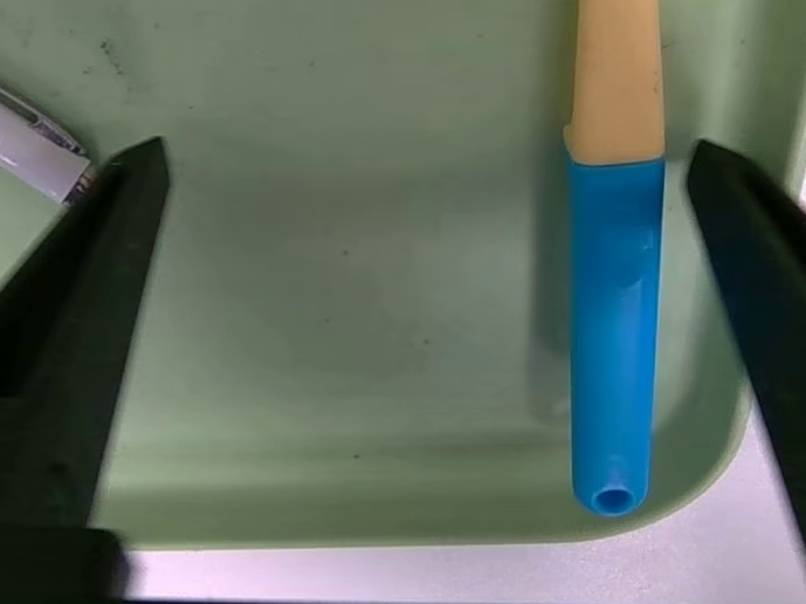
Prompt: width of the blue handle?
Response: 14 millimeters

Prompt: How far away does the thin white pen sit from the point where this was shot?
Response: 126 millimeters

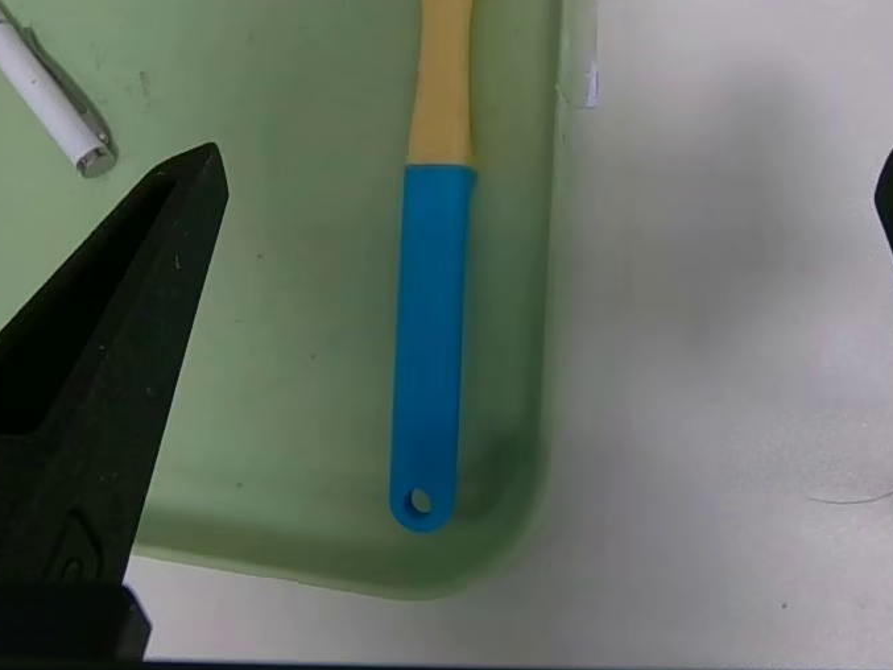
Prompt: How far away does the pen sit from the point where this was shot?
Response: 210 millimeters

